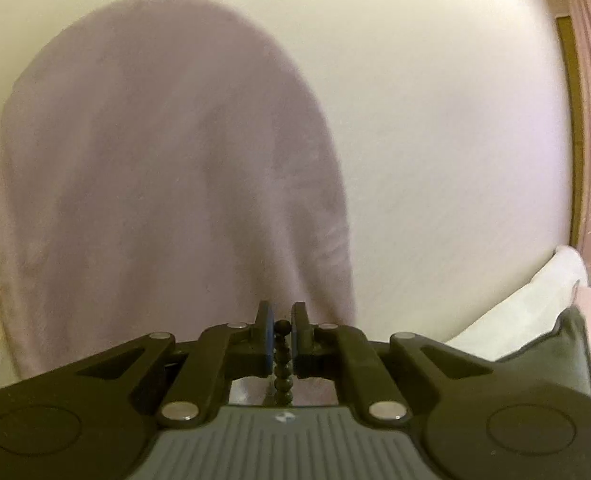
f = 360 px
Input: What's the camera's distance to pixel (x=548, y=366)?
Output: 36.3 cm.
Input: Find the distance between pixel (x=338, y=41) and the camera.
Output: 43.9 cm.
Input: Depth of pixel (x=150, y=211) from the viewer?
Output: 32.3 cm.
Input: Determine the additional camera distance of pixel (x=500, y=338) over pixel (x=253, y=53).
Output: 34.2 cm.
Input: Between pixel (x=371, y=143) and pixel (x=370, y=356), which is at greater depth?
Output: Pixel (x=371, y=143).
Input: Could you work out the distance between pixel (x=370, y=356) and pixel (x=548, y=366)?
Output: 44.9 cm.
